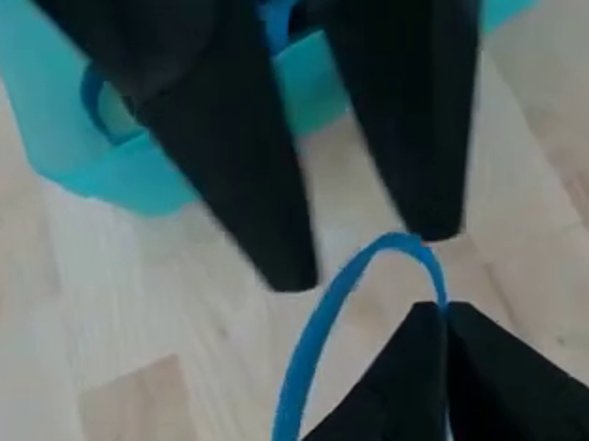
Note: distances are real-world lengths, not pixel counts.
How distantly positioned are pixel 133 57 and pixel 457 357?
0.212 ft

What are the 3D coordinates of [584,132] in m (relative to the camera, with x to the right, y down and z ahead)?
(0.131, -0.040, 0.262)

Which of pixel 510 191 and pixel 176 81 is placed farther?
pixel 510 191

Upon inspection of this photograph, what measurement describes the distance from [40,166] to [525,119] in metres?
0.207

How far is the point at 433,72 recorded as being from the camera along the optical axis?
101 mm

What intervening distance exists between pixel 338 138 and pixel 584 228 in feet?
0.397

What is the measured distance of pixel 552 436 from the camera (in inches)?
2.29

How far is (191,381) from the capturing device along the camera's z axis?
27.3cm

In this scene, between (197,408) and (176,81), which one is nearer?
(176,81)

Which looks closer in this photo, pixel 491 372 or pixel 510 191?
pixel 491 372

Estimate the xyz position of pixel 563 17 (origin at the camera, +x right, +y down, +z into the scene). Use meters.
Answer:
(0.132, -0.100, 0.285)

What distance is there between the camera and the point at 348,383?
0.831 feet

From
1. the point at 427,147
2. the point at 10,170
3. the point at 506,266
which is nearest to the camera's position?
the point at 427,147

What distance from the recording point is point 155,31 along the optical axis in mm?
86

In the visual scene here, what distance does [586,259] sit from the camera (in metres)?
0.242

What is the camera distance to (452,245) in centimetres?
26.1

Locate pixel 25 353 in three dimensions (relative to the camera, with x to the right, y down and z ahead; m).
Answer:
(-0.123, 0.062, 0.302)

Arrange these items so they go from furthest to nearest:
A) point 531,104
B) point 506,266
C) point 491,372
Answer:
point 531,104 > point 506,266 > point 491,372

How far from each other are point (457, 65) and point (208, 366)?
0.672 ft

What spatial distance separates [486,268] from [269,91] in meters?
0.192

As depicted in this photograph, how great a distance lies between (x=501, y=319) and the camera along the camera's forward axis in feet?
0.800

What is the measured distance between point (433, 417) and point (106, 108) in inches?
12.09

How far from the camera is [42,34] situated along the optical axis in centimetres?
34.3
